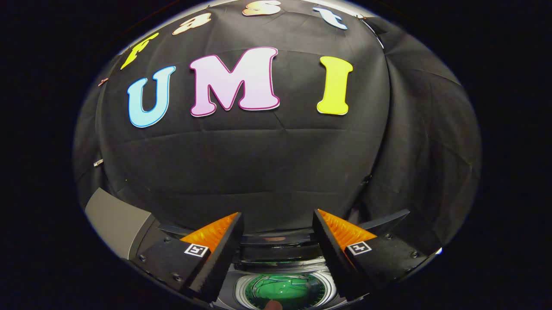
closer to camera: the black cloth wall at (268,163) or the point at (349,203)? Reply in plain English.
Answer:
The black cloth wall at (268,163), by the look of it.
Say how far the point at (180,190) is from the black cloth wall at (268,163). Give it in cm. Tell me briefly.
Answer:
50.6 centimeters
Can you tell how far the point at (222,120) is from the camera? Give it in cm. Tell me briefly.
Answer:
Looks like 49.2 centimeters.
Identify whichever of the point at (315,164) and the point at (224,100) lies farther from the camera. Tell me briefly.
Answer:
The point at (315,164), by depth.
The point at (178,120) and the point at (315,164): distance? Give it in cm. Tell me briefly.
Answer:
Around 64.9 centimeters, point to point.
Between the point at (237,103) and the point at (180,190), which is further from where the shot was taken? Answer in a sentence.
Answer:
The farther one is the point at (180,190).
The point at (178,120) is how far from the camera? Give it in cm. Answer in a sentence.
Answer:
I'd say 45.6 centimeters.
